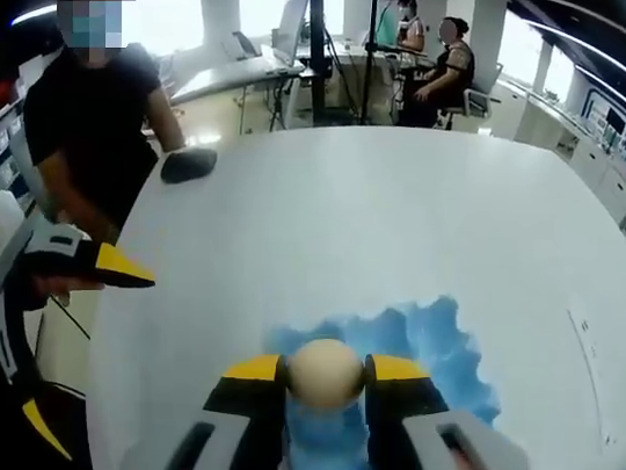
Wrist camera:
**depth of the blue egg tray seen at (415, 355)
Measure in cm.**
roughly 14.1 cm

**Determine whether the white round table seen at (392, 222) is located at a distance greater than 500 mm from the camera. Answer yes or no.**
no

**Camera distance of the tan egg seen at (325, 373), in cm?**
roughly 9.7 cm

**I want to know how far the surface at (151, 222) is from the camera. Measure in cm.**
roughly 28.4 cm

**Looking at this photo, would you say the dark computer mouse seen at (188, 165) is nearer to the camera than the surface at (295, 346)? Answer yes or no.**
no

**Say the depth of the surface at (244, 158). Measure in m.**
roughly 0.375 m

